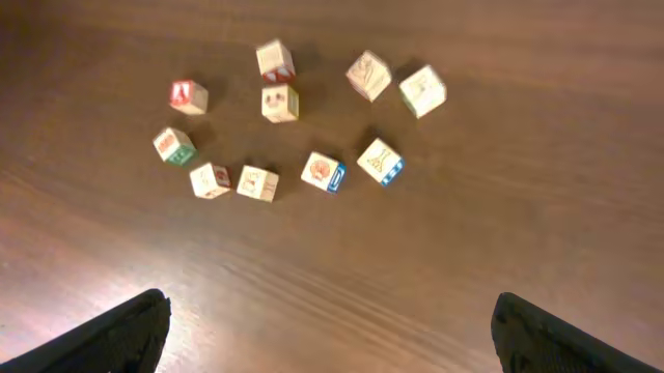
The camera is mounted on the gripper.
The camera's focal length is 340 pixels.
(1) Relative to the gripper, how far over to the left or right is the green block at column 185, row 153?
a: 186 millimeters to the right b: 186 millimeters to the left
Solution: b: 186 millimeters to the left
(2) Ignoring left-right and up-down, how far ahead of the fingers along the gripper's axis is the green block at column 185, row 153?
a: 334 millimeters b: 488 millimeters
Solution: a: 334 millimeters
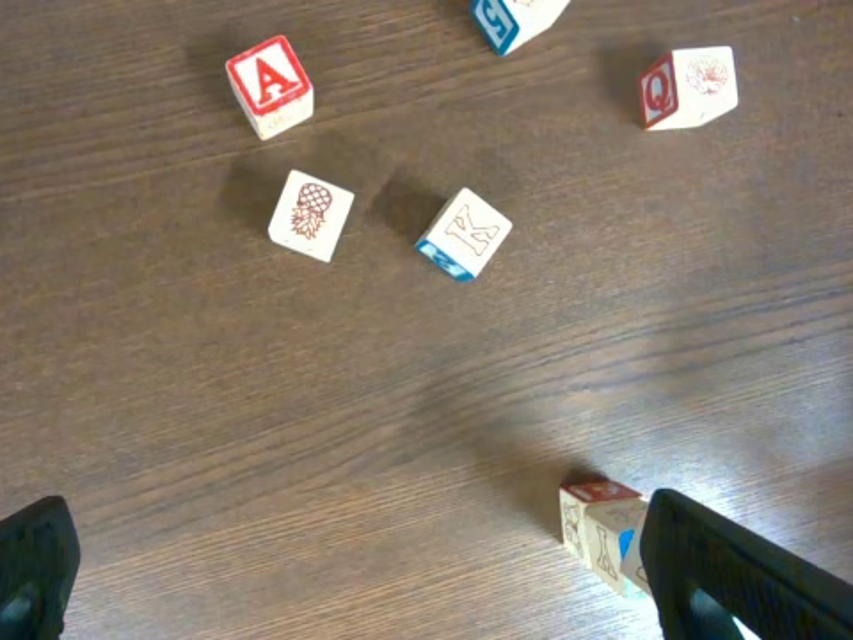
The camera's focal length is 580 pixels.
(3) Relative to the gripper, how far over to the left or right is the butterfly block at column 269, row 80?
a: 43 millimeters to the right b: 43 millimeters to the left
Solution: b: 43 millimeters to the left
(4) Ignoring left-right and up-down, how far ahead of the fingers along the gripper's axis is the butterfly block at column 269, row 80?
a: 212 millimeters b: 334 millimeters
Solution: a: 212 millimeters
